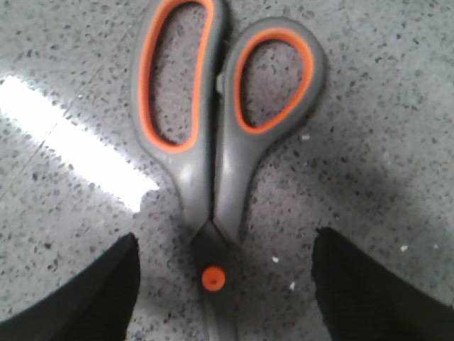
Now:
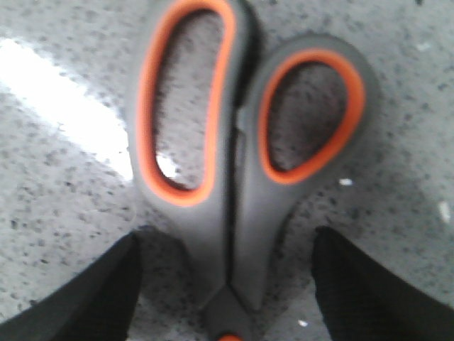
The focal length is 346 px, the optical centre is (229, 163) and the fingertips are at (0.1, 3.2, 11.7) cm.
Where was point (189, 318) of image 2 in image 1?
[180, 257]
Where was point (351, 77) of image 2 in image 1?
[304, 49]
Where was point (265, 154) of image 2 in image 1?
[239, 109]
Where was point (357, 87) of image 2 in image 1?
[309, 57]
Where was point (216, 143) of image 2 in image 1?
[200, 101]
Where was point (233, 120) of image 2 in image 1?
[213, 83]
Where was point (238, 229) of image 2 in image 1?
[218, 172]
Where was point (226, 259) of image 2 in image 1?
[209, 199]
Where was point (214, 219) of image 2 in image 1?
[199, 163]
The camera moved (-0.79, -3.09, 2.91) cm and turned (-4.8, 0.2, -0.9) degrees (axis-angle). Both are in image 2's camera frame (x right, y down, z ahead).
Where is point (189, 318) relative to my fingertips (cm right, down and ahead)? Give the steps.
Same point in image 1: (180, 257)
Lens distortion: small
With the camera's turn undone = (180, 257) rotated by (4.8, -0.2, 0.9) degrees = (178, 226)
Shift in y = 226 − 318 = -92 px
Pixels from centre = 226 − 163 = 63 px
Depth = (focal length × move down − pixels from centre × move ahead) ÷ shift = (346 × (-3.09) − 63 × 2.91) ÷ (-92) = (-1069.14 − 183.33) ÷ (-92) = -1252.47 ÷ (-92) = 13.6 cm
Right of the camera = (x − centre x) × depth ÷ focal length = (189 − 229) × 13.6 ÷ 346 = -1.6 cm
Down from the camera = (y − centre y) × depth ÷ focal length = (318 − 163) × 13.6 ÷ 346 = 6.1 cm
Offset = (right, down, depth) − fingertips = (-1.6, 6.1, 13.6) − (0.1, 3.2, 11.7) = (-1.7, 2.9, 1.9) cm
Would closing now pinch that exact spot? no
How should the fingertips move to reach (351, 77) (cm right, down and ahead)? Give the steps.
Same point in image 1: (304, 49)
Lens distortion: small
With the camera's turn undone = (304, 49) rotated by (4.8, -0.2, 0.9) degrees = (307, 17)
Shift in y = 17 − 77 = -60 px
Pixels from centre = 17 − 163 = -146 px
Depth = (focal length × move down − pixels from centre × move ahead) ÷ shift = (346 × (-3.09) − (-146) × 2.91) ÷ (-60) = (-1069.14 − (-424.86)) ÷ (-60) = -644.28 ÷ (-60) = 10.7 cm
Right of the camera = (x − centre x) × depth ÷ focal length = (351 − 229) × 10.7 ÷ 346 = 3.8 cm
Down from the camera = (y − centre y) × depth ÷ focal length = (77 − 163) × 10.7 ÷ 346 = -2.7 cm
Offset = (right, down, depth) − fingertips = (3.8, -2.7, 10.7) − (0.1, 3.2, 11.7) = (3.7, -5.9, -1.0) cm
Would closing now pinch that exact spot? no
